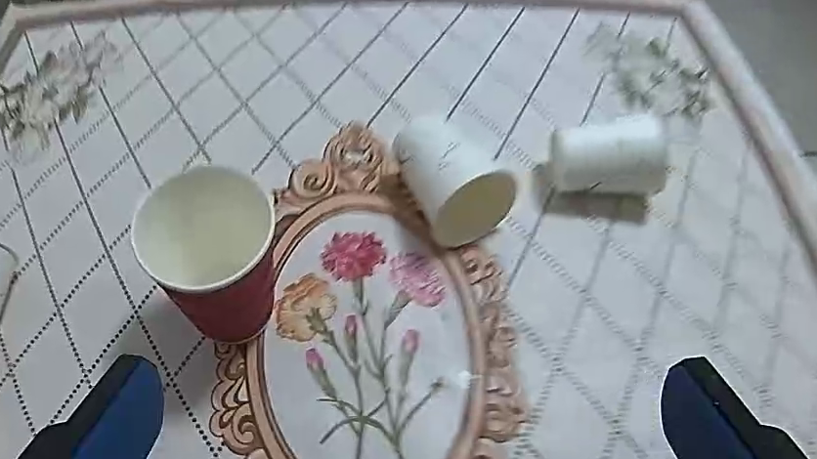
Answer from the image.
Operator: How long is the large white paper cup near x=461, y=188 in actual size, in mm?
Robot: 105 millimetres
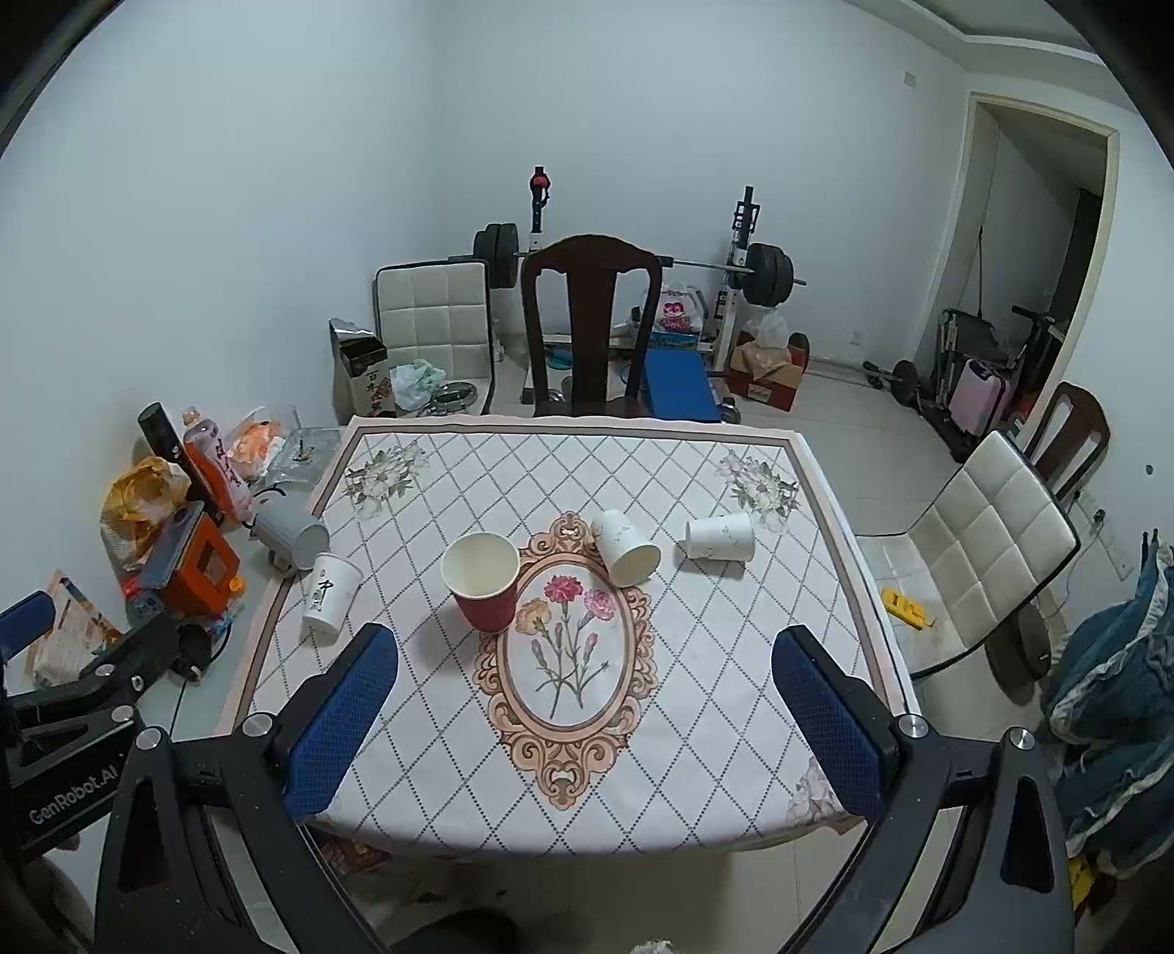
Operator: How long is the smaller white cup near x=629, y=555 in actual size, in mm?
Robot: 106 millimetres
